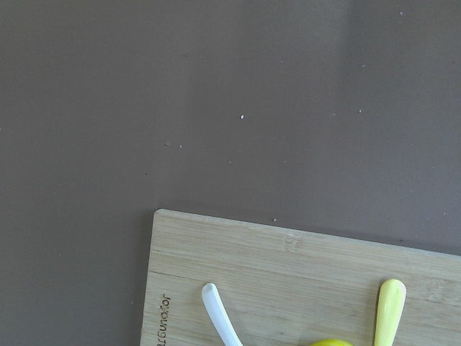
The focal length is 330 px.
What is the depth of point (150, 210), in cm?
36.1
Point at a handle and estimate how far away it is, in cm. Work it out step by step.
Location: (392, 292)
Opposite edges: (377, 311), (400, 314)
Apparent span = √((400 − 377)² + (314 − 311)²) = 23 px
Actual span ≈ 2.0 cm
Distance from the camera = focal length × actual span / apparent span = 330 × 2.0 / 23 = 28.7 cm
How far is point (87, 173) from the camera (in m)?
0.37
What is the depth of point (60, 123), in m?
0.38
